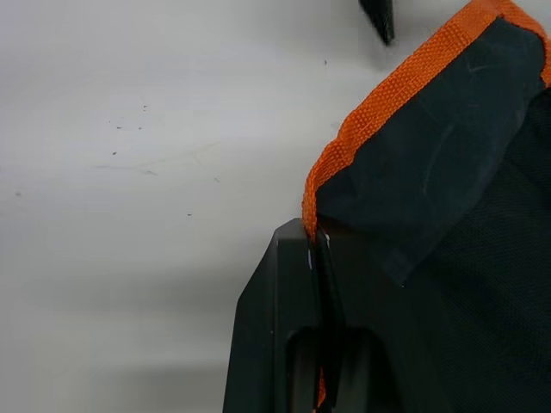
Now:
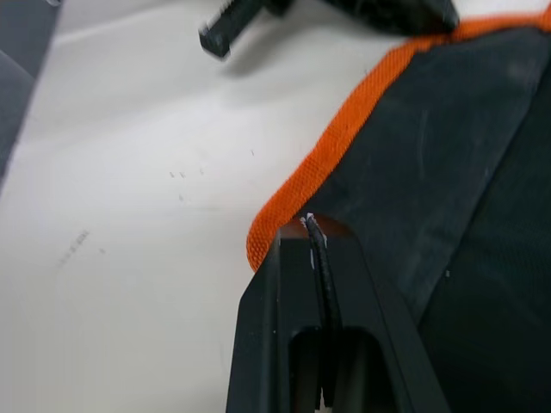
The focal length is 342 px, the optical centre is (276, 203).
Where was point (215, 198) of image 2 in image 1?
[162, 166]
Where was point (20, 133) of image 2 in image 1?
out of view
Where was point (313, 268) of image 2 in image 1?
on the gripper
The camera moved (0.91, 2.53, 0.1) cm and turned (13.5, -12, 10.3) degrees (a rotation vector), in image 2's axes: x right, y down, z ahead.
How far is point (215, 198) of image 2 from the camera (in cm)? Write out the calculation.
Match in image 1: (162, 166)
Lens distortion: small
With the camera's turn undone = (162, 166) rotated by (-13.5, 12, -10.3) degrees = (239, 261)
Disparity in y = 261 − 198 = 63 px
Pixels from centre = 261 − 203 = 58 px
Depth = (focal length × move down − pixels from centre × move ahead) ÷ disparity = (342 × 2.53 − 58 × 0.1) ÷ 63 = (865.26 − 5.8) ÷ 63 = 859.46 ÷ 63 = 13.6 cm
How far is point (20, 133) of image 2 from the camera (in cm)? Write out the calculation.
Match in image 1: out of view, so can't triangulate
Estimated depth ≈ 18.3 cm
